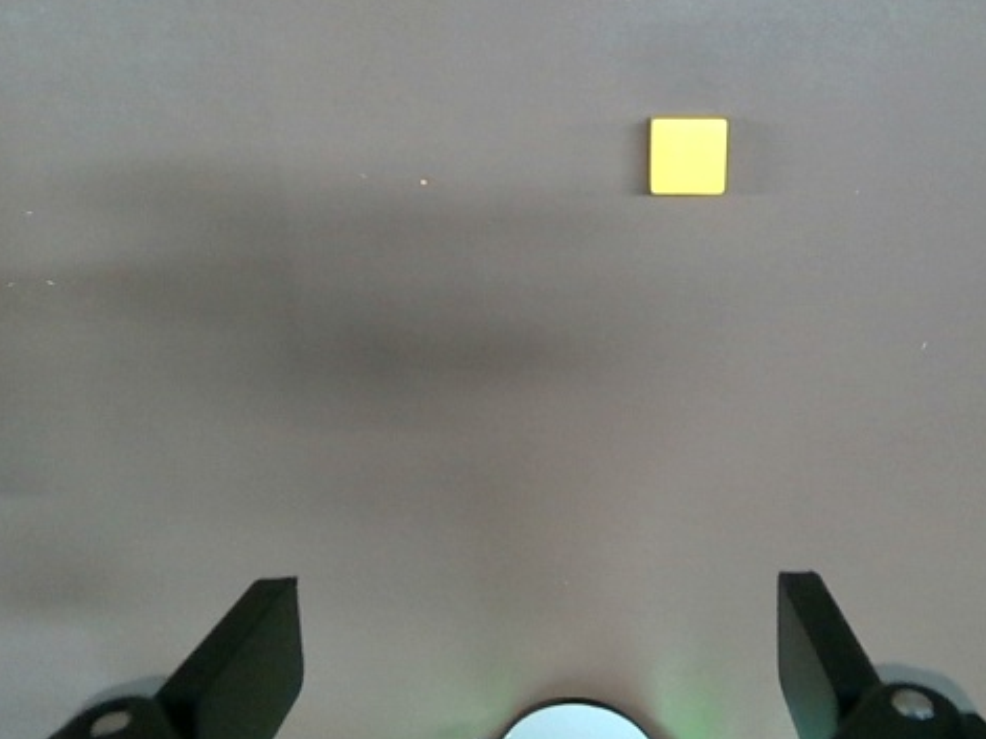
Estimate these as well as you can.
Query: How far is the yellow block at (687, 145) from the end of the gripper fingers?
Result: 41.6 cm.
